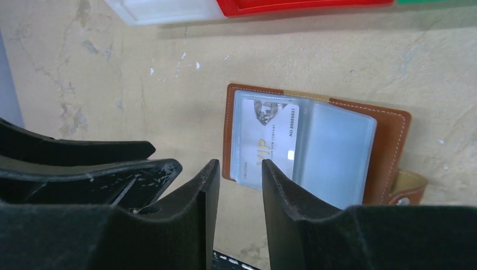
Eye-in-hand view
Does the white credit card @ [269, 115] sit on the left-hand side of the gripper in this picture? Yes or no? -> no
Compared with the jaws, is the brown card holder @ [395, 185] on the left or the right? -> right
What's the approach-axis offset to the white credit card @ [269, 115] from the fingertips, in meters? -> 0.071 meters
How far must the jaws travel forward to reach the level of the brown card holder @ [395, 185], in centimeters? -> 0.6 centimeters
